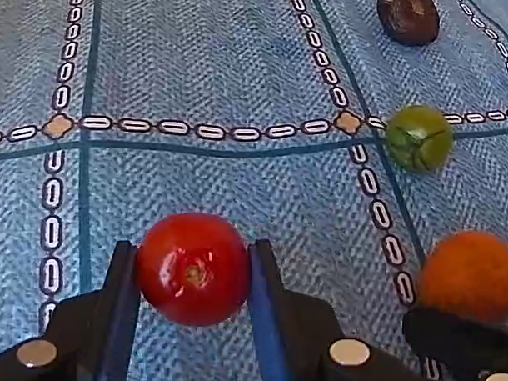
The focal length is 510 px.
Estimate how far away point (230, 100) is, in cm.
23.4
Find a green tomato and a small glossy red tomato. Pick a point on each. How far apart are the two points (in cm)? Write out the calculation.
Green tomato: at (417, 140), depth ≈ 20.0 cm
Small glossy red tomato: at (191, 268), depth ≈ 11.0 cm
Gap in the image plane ≈ 9.7 cm
Depth gap = 20.0 − 11.0 = 9.0 cm
Total distance = √(gap in the image plane² + depth gap²) = √(9.7² + 9.0²) = 13.2 cm
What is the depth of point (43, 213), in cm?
18.1
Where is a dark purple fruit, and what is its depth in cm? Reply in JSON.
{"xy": [408, 16], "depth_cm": 26.6}
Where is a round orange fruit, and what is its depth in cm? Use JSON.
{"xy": [469, 275], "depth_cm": 14.9}
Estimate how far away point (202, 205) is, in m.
0.192
